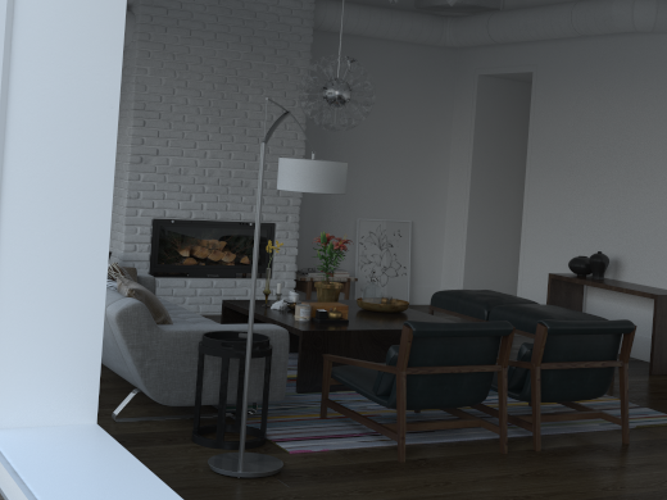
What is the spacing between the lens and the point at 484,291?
9350 millimetres

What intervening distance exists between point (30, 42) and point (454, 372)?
10.3 feet

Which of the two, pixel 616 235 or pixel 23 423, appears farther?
pixel 616 235

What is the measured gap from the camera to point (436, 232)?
1203 centimetres

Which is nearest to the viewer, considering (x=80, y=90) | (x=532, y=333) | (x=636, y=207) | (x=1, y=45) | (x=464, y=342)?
(x=80, y=90)

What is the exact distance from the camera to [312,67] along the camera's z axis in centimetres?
804

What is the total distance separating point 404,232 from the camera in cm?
1180

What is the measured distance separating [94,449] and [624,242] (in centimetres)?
693

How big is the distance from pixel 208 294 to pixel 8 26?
6926 millimetres

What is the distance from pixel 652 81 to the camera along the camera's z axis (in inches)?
365

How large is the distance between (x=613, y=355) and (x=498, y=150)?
18.4 ft

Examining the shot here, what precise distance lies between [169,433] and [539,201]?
18.2 feet

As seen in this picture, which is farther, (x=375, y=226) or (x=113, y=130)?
(x=375, y=226)

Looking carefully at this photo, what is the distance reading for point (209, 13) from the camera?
10.0 metres

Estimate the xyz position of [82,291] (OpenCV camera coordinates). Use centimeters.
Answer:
(-79, 13, 366)

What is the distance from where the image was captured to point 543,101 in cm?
1059

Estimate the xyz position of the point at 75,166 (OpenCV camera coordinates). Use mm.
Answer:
(-807, -265, 3604)

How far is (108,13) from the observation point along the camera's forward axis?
11.8 ft

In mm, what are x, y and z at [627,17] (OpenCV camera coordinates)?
(2380, -1879, 8979)

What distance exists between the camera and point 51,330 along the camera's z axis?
11.9ft

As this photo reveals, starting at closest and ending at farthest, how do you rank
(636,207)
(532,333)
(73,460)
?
(73,460) < (532,333) < (636,207)

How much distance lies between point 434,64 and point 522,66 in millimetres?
1203

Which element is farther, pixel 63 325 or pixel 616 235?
pixel 616 235
